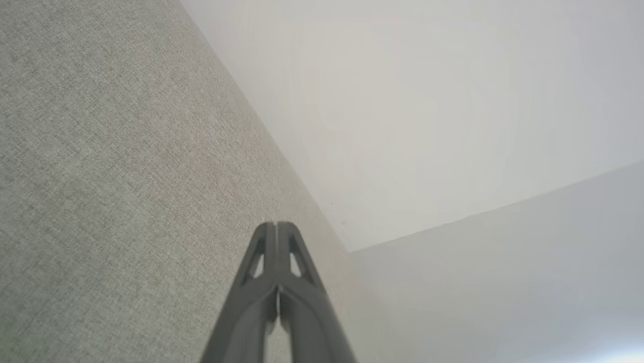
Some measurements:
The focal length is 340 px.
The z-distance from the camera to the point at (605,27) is 53 centimeters.
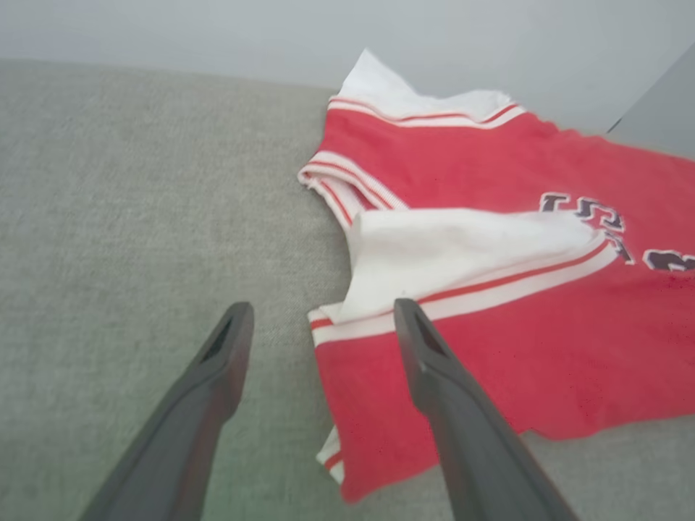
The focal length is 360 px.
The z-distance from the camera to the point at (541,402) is 17 centimeters.
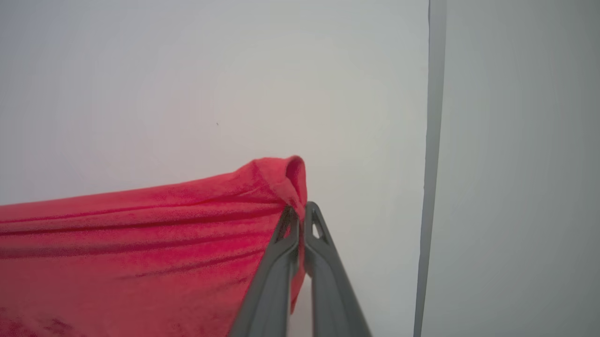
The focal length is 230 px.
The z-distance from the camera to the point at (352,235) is 44 centimeters.
